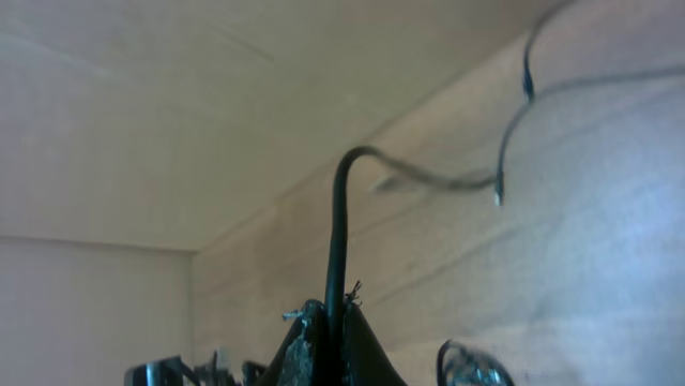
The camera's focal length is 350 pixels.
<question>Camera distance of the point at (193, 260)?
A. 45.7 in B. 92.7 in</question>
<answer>A. 45.7 in</answer>
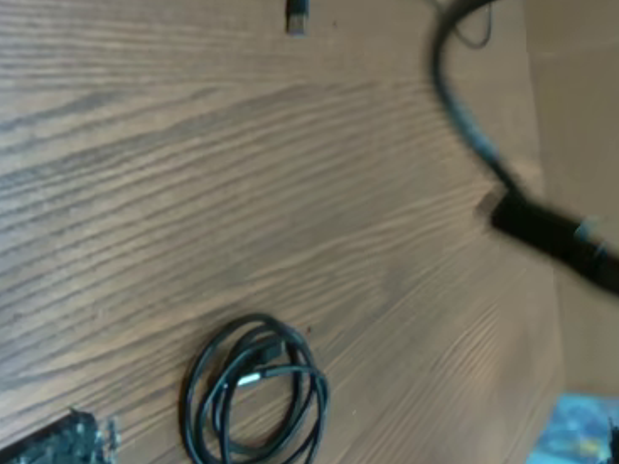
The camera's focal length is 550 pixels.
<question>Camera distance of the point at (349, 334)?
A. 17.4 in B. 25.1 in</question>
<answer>A. 17.4 in</answer>
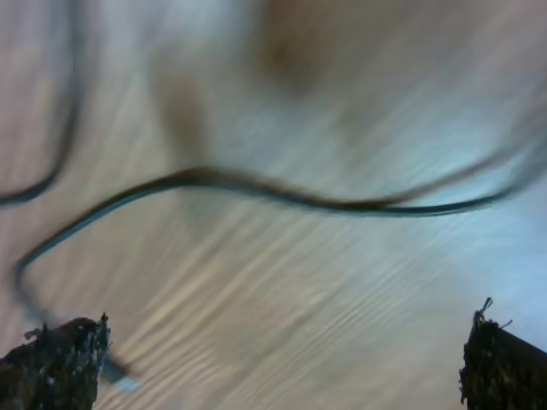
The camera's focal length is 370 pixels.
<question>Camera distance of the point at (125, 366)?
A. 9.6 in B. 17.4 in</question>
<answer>A. 9.6 in</answer>
